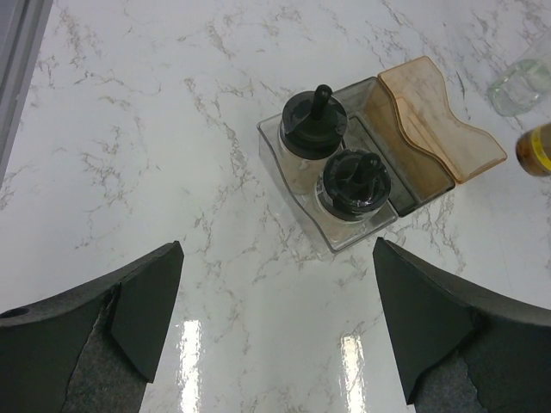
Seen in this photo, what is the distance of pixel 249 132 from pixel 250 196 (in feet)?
0.29

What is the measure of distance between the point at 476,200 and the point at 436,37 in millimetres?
273

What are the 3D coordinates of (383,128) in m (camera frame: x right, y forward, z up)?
(0.131, 0.428, 0.101)

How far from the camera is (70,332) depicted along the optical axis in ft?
0.24

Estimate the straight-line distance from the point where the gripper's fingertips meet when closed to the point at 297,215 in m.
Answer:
0.25

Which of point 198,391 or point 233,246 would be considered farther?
point 233,246

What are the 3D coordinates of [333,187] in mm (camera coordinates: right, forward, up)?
(45, 288, 18)

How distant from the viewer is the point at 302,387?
336mm

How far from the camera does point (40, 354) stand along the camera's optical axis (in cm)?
6.5

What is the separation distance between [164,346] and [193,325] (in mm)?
33

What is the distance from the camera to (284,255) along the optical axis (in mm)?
379

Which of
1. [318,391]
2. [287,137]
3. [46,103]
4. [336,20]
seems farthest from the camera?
[336,20]

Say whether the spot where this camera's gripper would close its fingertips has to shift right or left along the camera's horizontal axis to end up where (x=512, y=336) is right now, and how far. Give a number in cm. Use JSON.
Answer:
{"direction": "right", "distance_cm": 4.2}

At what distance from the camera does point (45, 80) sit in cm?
42.1

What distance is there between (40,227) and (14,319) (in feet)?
1.16

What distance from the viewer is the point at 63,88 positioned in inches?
16.53

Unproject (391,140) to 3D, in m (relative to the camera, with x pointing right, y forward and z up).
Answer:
(0.140, 0.423, 0.085)

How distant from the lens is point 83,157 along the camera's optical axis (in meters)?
0.39

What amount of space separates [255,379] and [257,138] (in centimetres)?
27.4

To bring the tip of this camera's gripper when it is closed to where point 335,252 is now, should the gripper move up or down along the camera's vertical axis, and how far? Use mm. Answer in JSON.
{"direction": "down", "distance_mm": 24}

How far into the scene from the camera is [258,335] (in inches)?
13.70

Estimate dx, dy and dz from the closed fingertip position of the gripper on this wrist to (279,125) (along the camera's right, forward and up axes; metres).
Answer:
(0.001, 0.173, 0.098)

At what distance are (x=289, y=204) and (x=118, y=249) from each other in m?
0.20

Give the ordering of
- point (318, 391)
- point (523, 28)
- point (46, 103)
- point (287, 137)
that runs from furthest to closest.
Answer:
point (523, 28), point (46, 103), point (318, 391), point (287, 137)

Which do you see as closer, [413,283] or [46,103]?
[413,283]

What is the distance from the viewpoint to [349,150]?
11.92 inches
